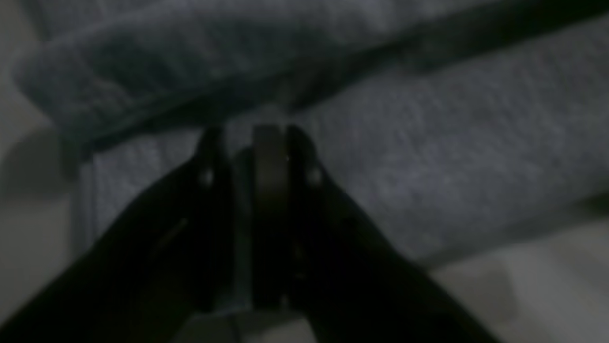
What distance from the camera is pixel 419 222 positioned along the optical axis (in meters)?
0.12

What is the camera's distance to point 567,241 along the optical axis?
13.9cm

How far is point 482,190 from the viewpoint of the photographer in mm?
124

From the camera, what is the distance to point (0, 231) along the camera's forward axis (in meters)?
0.14

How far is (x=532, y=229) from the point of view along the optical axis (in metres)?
0.14

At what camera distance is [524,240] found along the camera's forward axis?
139 millimetres

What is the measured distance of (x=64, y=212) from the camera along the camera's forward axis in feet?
0.44

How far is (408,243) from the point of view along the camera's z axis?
0.397 feet
